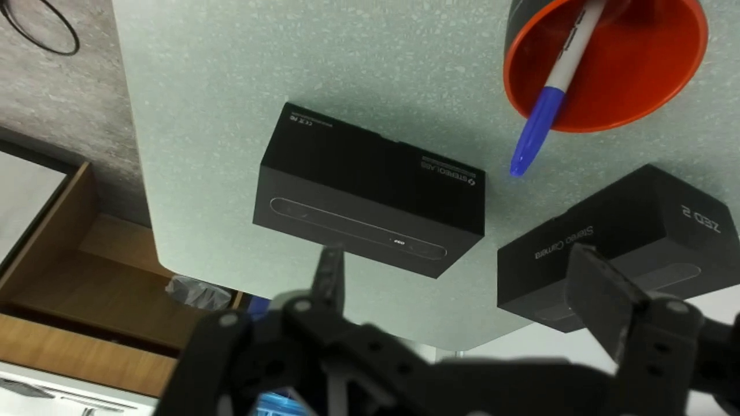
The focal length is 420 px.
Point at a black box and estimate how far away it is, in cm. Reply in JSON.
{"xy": [361, 192], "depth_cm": 35.9}
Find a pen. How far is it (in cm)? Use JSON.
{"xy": [546, 108], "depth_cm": 23.1}
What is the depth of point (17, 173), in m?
1.850
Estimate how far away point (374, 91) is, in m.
0.359
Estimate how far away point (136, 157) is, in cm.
187.9
